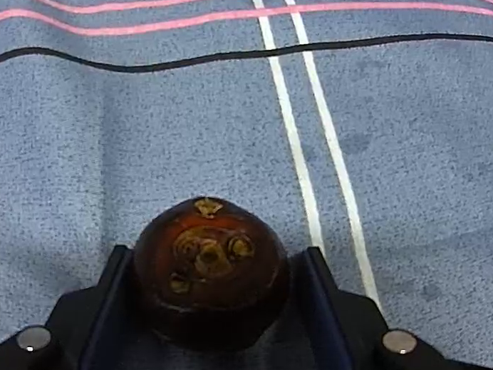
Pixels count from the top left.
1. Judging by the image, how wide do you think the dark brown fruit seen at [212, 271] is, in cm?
3.8cm
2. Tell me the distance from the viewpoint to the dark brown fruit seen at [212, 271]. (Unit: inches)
4.0in
